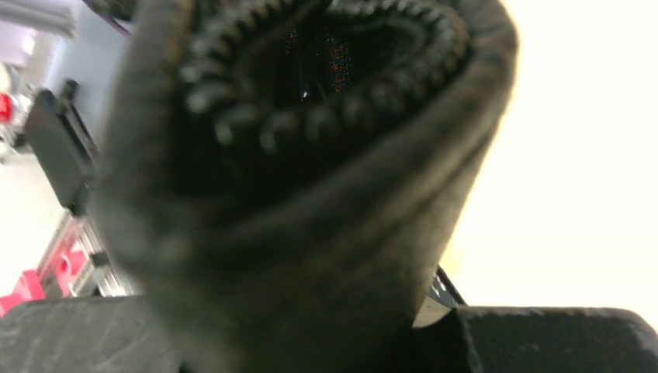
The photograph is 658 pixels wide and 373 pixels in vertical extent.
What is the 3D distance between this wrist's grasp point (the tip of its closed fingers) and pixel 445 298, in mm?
192

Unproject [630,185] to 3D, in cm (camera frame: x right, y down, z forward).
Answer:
(20.0, -0.4, 22.5)

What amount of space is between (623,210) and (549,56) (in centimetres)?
11.9

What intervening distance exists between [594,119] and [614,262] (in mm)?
101

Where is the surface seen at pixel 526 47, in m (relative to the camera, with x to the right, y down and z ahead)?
(0.142, -0.107, 0.248)

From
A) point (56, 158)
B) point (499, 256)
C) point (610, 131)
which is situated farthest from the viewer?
point (56, 158)

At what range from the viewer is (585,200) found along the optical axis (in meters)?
0.239

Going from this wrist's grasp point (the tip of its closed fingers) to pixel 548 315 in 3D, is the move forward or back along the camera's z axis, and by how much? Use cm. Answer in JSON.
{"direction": "back", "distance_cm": 11.6}

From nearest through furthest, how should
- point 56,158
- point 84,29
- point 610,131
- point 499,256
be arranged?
point 610,131, point 499,256, point 84,29, point 56,158

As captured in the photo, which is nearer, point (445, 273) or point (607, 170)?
point (607, 170)

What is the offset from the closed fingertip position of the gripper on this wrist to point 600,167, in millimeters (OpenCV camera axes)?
(187, -43, 85)

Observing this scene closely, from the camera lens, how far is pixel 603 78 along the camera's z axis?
0.226 metres

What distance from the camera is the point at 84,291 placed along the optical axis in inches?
25.00

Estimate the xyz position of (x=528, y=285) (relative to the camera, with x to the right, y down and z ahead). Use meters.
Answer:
(0.153, 0.075, 0.265)

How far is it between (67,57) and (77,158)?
19.1 centimetres

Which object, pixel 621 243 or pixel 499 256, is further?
pixel 499 256

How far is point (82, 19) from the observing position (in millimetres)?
572

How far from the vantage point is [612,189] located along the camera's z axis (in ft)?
0.756

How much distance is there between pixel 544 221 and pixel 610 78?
0.107 meters

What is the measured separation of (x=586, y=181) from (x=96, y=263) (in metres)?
0.710

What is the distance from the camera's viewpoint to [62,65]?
0.620m

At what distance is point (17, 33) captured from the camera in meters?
0.757

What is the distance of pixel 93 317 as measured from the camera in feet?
0.106

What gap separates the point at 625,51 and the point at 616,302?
0.563ft

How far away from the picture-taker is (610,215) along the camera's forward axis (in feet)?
0.763

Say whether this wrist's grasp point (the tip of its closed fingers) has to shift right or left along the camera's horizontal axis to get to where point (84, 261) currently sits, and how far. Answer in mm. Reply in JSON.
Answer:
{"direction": "left", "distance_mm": 488}

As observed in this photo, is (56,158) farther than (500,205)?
Yes
